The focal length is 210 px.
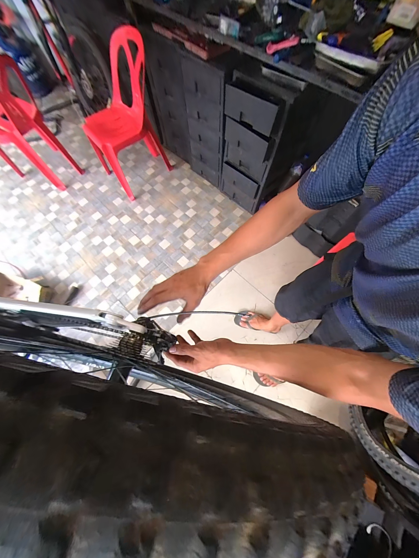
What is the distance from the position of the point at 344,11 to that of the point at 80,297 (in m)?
1.862

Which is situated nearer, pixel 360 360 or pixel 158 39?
pixel 360 360

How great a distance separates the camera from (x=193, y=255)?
1.474m

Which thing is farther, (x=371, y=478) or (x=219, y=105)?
(x=219, y=105)

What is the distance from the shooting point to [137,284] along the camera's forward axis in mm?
1417

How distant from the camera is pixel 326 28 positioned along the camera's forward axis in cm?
72.3

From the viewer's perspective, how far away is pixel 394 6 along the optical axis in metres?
0.636

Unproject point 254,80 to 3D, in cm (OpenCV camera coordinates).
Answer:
(20.9, -91.8, 94.9)

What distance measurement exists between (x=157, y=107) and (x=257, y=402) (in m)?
2.047

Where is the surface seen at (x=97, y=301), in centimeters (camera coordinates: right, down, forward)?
(-74.8, 15.3, 137.7)

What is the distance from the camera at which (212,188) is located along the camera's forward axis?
1.696 meters

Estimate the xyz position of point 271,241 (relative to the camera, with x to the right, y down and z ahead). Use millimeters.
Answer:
(134, -82, 446)

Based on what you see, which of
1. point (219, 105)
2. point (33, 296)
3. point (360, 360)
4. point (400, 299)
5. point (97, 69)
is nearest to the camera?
point (400, 299)

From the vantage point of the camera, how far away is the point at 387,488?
814mm

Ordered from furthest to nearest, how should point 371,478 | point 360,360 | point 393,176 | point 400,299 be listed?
point 371,478 > point 360,360 > point 400,299 > point 393,176

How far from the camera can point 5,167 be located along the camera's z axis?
1909mm

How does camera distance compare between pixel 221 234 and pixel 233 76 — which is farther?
pixel 221 234

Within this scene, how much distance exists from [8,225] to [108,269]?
0.947 meters

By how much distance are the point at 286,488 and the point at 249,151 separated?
141.9 centimetres

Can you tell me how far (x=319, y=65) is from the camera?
0.789 meters

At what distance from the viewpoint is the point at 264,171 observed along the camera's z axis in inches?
48.86

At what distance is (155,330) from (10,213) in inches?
80.18

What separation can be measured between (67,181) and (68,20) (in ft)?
3.676
